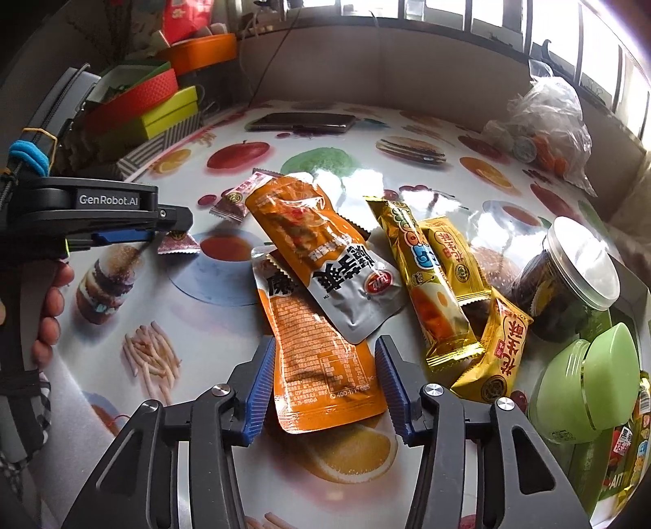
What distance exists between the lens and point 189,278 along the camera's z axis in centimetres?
16.2

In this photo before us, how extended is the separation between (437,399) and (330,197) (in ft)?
0.603

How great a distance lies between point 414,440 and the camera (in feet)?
0.204

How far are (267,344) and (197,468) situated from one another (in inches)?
2.70

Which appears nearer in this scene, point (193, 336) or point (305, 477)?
point (305, 477)

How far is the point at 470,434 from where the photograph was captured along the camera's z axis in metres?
0.061

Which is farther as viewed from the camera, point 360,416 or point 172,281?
point 172,281

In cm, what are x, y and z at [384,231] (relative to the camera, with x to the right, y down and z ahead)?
(4.5, -3.4, 18.3)

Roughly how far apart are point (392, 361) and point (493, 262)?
0.133 meters

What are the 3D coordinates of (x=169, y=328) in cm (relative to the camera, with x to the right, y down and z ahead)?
(-10.0, 3.3, 13.8)

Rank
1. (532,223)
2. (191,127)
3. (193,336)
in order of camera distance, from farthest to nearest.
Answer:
(191,127) > (532,223) > (193,336)

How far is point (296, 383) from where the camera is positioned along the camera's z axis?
111mm

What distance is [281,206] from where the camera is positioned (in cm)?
15.4

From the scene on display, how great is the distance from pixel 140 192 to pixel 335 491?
0.571 ft

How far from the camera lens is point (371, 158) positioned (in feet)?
0.857

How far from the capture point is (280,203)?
0.508 ft

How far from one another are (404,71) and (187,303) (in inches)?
22.14

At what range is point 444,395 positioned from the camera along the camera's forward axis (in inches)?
2.80

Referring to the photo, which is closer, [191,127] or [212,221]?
[212,221]

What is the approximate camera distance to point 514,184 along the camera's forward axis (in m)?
0.243

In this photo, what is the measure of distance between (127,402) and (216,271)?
0.111 metres

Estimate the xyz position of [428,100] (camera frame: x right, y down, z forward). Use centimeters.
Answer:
(22.0, -37.3, 39.8)

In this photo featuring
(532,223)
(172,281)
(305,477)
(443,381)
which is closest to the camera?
(305,477)
